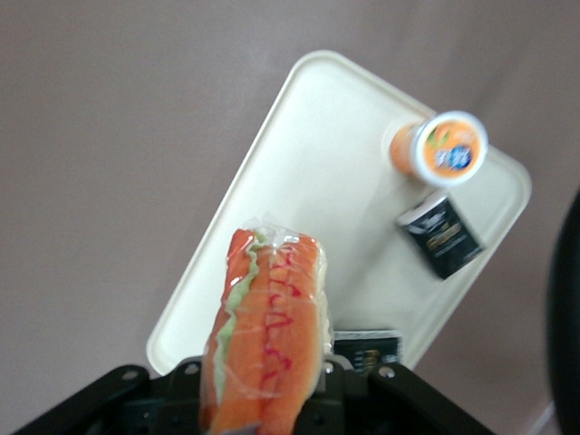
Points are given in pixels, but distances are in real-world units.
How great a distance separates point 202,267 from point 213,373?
0.275 meters

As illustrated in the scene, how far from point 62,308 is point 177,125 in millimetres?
240

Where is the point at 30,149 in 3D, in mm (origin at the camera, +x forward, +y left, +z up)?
(346, 264, 69)

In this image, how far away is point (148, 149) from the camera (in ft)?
1.135

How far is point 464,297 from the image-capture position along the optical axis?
37.6 cm

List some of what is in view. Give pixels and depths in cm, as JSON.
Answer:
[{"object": "tray", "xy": [299, 189], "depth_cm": 35.2}, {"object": "sandwich", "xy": [269, 331], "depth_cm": 11.3}, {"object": "orange-lidded cup", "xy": [440, 149], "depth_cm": 26.3}]

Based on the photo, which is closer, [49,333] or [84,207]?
[84,207]

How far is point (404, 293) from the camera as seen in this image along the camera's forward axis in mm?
374

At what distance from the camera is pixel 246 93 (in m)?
0.335

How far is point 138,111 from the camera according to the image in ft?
1.111

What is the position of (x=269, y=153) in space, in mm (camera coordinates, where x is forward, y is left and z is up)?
(345, 24, 64)

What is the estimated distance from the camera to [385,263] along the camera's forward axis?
1.204ft

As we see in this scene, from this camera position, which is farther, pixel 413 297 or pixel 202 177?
pixel 413 297

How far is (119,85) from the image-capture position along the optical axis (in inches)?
13.15

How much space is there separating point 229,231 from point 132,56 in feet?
0.628

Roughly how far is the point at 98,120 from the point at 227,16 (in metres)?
0.161

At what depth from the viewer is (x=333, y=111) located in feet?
1.106

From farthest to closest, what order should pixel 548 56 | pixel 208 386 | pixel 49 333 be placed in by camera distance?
1. pixel 49 333
2. pixel 548 56
3. pixel 208 386
